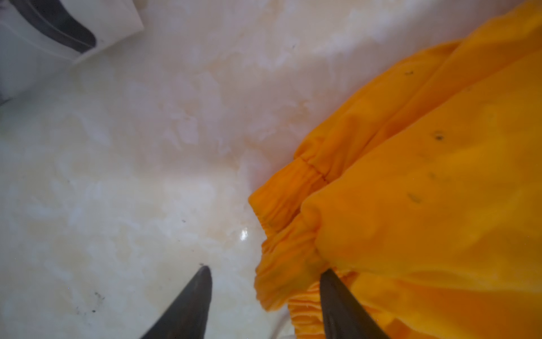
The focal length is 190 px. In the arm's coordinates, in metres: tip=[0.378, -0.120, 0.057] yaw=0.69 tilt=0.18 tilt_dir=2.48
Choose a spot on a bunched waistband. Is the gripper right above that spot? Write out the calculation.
Bunched waistband: pixel (281, 211)
Spot straight below the gripper: (263, 270)
Offset right in the picture ≈ 0.010 m
Offset up in the picture ≈ 0.022 m
Picture right, in the arm's axes = (cos(yaw), sin(yaw)) = (cos(0.69), sin(0.69)) = (0.771, 0.637)
Picture up, in the arm's axes = (-sin(yaw), cos(yaw)) = (-0.637, 0.771)
Move = offset right × picture right + offset up × picture up = 0.010 × (0.771, 0.637) + 0.022 × (-0.637, 0.771) = (-0.006, 0.023) m
Goal = tip + move = (0.378, -0.120) + (-0.006, 0.023) = (0.372, -0.097) m
Distance to move = √((-0.006)² + 0.023²) = 0.024 m
Lined up (within 0.02 m)? 0.024 ≥ 0.02, so no
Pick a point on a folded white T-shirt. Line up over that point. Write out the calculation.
Folded white T-shirt: pixel (111, 26)
Spot straight below the gripper: (263, 270)
Offset right in the picture ≈ -0.085 m
Offset up in the picture ≈ 0.117 m
Picture right, in the arm's axes = (cos(yaw), sin(yaw)) = (cos(0.69), sin(0.69)) = (0.771, 0.637)
Picture up, in the arm's axes = (-sin(yaw), cos(yaw)) = (-0.637, 0.771)
Move = offset right × picture right + offset up × picture up = -0.085 × (0.771, 0.637) + 0.117 × (-0.637, 0.771) = (-0.140, 0.036) m
Goal = tip + move = (0.378, -0.120) + (-0.140, 0.036) = (0.238, -0.084) m
Distance to move = √((-0.140)² + 0.036²) = 0.145 m
Already lined up (within 0.02 m)? 0.145 ≥ 0.02, so no
